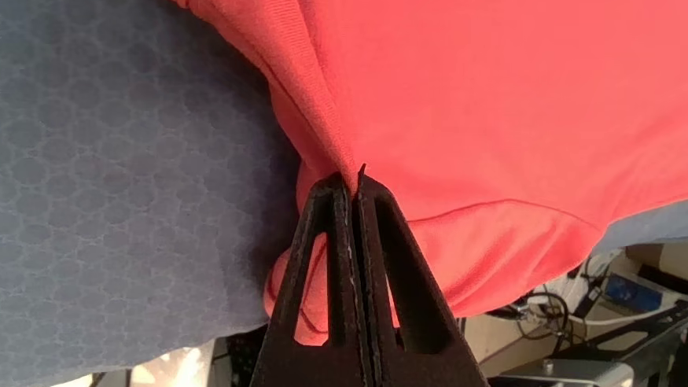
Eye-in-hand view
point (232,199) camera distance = 14.4 cm
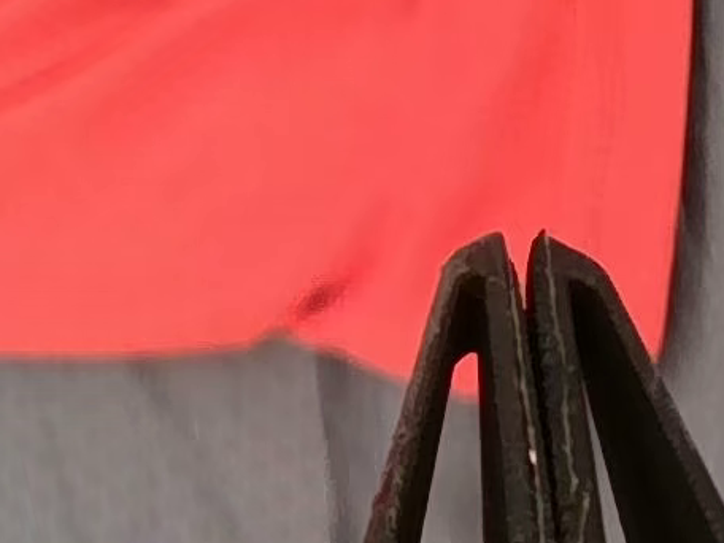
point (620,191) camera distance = 19.6 cm
